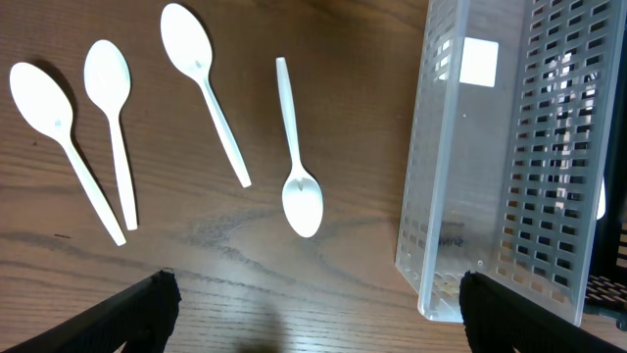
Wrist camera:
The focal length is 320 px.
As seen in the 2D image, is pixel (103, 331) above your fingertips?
no
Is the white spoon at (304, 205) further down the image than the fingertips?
no
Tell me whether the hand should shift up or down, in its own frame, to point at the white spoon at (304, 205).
down
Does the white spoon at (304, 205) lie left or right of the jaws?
left
